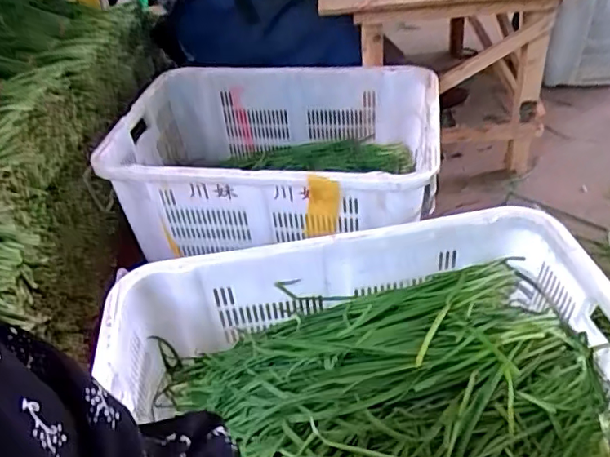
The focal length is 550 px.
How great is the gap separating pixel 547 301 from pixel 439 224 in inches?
8.39

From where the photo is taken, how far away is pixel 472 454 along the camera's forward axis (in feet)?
2.267

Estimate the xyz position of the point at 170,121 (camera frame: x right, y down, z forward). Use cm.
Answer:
(-32.6, -26.0, 134.0)

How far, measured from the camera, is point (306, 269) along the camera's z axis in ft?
2.815

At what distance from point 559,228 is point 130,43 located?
3.519ft

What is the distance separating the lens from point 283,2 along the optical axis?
4.702ft

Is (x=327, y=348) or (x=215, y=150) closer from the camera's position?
(x=327, y=348)

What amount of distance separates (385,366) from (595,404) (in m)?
0.273

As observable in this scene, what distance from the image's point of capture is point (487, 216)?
0.872m

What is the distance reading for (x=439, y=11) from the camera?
1282 mm

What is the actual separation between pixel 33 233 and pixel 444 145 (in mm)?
1028

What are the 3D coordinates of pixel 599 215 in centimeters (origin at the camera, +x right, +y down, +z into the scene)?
(75.9, -3.3, 142.7)

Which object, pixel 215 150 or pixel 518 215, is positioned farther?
pixel 215 150

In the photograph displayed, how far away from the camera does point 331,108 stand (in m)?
1.395

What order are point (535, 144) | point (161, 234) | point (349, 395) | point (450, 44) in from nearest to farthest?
point (349, 395), point (161, 234), point (535, 144), point (450, 44)

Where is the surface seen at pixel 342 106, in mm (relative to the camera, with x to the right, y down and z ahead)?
(95, -307, 1393)

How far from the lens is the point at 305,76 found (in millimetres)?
1305

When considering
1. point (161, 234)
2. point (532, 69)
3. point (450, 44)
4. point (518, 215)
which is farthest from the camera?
point (450, 44)

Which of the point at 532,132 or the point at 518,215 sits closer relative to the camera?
the point at 518,215

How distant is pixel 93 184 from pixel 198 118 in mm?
336

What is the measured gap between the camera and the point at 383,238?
2.797ft

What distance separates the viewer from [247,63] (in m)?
1.335

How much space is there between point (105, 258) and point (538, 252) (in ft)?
3.165
